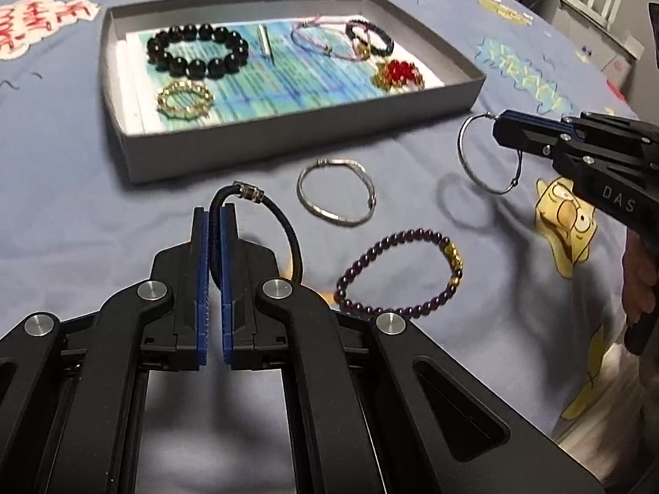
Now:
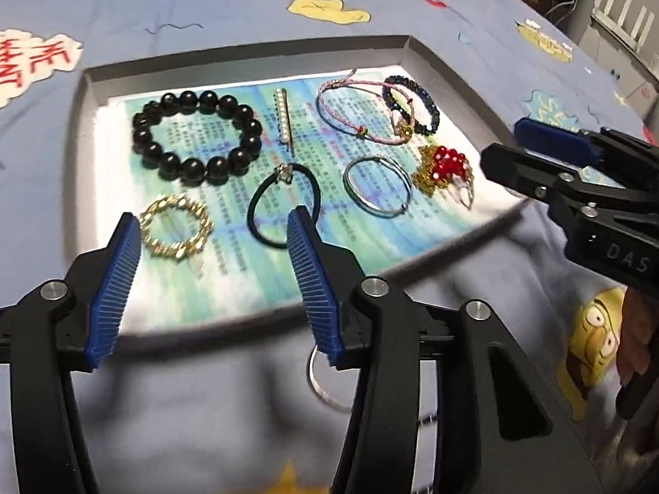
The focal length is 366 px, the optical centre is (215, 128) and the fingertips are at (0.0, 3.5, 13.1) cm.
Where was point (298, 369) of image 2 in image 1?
[289, 189]
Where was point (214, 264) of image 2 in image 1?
[216, 121]
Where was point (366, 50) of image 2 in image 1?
[331, 1]
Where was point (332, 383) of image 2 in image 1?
[320, 199]
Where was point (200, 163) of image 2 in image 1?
[202, 62]
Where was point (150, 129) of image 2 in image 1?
[161, 47]
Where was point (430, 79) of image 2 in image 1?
[385, 21]
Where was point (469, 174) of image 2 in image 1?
[419, 79]
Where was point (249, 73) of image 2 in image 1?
[237, 15]
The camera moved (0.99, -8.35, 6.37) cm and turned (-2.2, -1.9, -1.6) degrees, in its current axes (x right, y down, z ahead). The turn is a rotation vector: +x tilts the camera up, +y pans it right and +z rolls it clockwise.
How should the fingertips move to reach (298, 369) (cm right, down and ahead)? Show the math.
In image 1: (289, 189)
Lens distortion: too large to triangulate
Depth ≈ 14.0 cm
Right of the camera ≈ 3.9 cm
Down from the camera ≈ 11.2 cm
From the fingertips = (right, down, depth) - fingertips = (3.9, 11.2, 14.0) - (0.0, 3.5, 13.1) = (3.9, 7.7, 0.9) cm
Would the fingertips close on that exact spot? no
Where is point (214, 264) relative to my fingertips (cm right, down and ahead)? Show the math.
In image 1: (216, 121)
Lens distortion: small
Without the rotation = (216, 121) rotated by (2.2, 1.9, 1.6) degrees = (229, 107)
Parallax in y = 107 - 264 = -157 px
Pixels from centre = 107 - 128 = -21 px
Depth = (focal length × move down - pixels from centre × move ahead) / parallax = (366 × (-8.35) - (-21) × 6.37) / (-157) = (-3056.1 - (-133.77)) / (-157) = -2922.33 / (-157) = 18.6 cm
Right of the camera ≈ 0.0 cm
Down from the camera ≈ 7.3 cm
From the fingertips = (right, down, depth) - fingertips = (0.0, 7.3, 18.6) - (0.0, 3.5, 13.1) = (0.0, 3.8, 5.5) cm
Would the fingertips close on that exact spot? no
